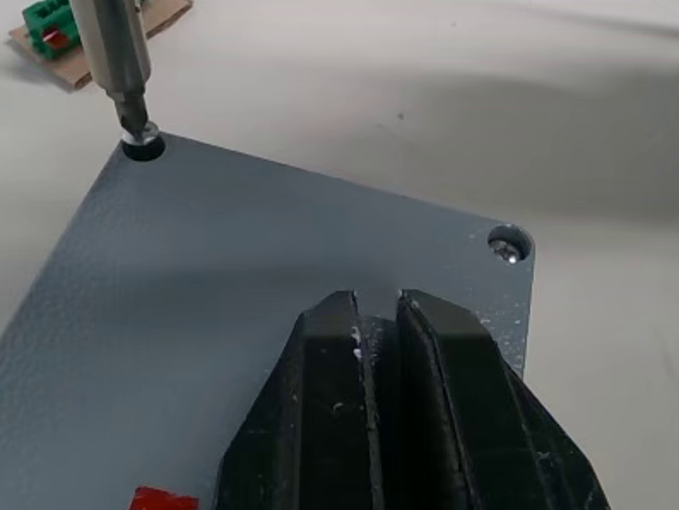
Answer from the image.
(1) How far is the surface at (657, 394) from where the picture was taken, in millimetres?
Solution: 169 millimetres
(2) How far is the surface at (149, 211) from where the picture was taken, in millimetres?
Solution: 113 millimetres
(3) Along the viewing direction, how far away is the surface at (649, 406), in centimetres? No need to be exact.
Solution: 17 centimetres
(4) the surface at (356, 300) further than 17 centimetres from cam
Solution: no
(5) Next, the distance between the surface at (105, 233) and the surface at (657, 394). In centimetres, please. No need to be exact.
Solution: 14 centimetres
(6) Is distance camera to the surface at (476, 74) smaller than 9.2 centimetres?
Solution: no
